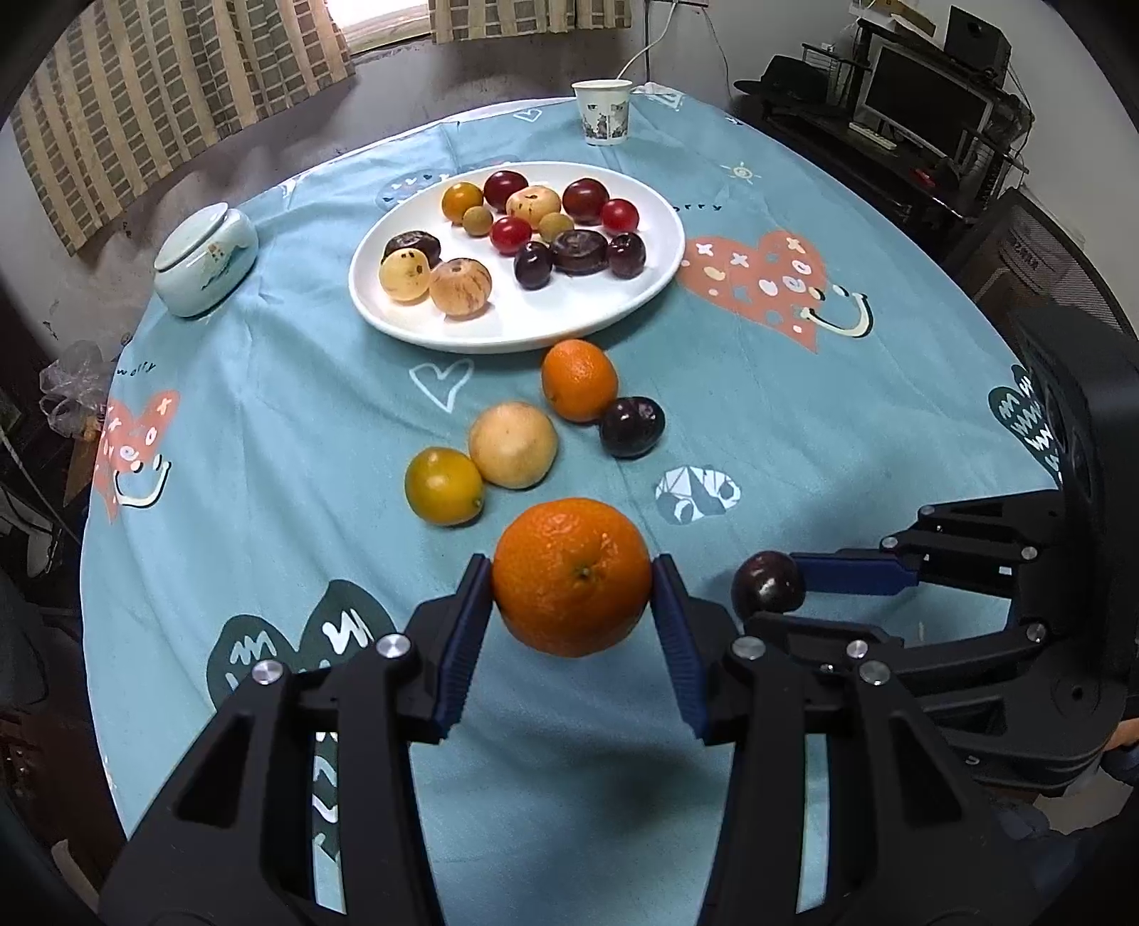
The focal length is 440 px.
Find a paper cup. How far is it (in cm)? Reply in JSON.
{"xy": [602, 111], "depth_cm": 39.6}
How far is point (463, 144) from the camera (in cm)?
44.3
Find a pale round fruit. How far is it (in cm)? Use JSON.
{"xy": [513, 444], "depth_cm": 21.1}
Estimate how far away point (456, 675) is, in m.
0.077
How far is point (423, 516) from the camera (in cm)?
20.2
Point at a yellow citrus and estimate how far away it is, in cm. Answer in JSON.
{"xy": [443, 486], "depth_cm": 19.9}
